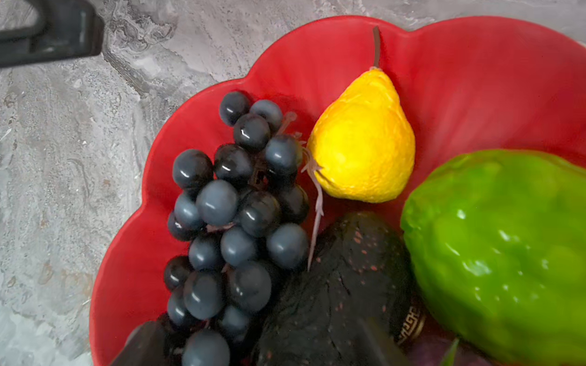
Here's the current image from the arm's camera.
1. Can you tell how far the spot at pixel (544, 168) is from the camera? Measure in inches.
4.5 inches
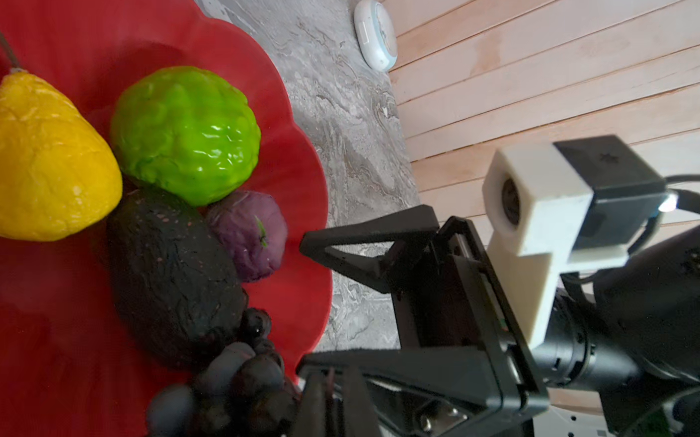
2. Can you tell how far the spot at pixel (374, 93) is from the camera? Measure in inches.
21.5 inches
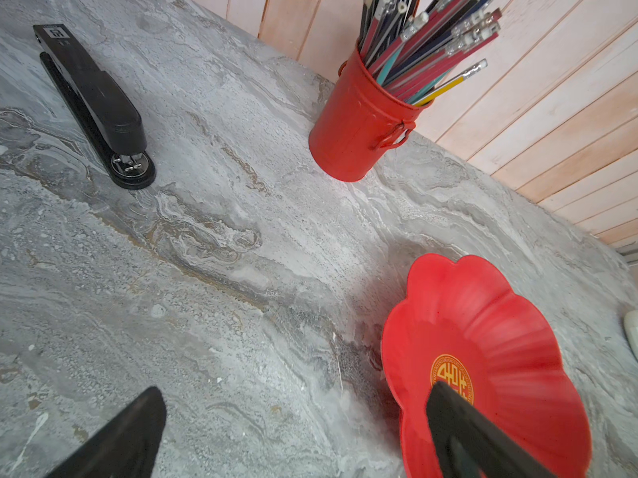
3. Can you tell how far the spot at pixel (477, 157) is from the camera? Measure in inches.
21.3 inches
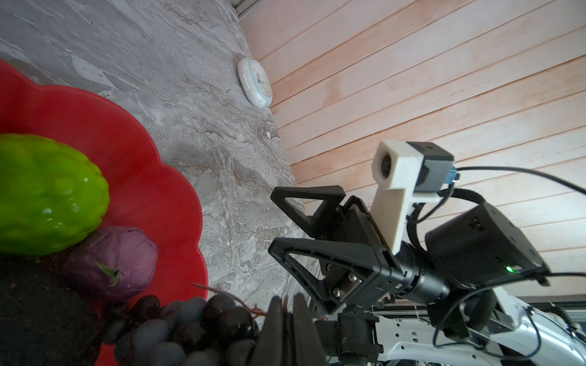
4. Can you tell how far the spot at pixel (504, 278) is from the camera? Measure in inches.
7.0 inches
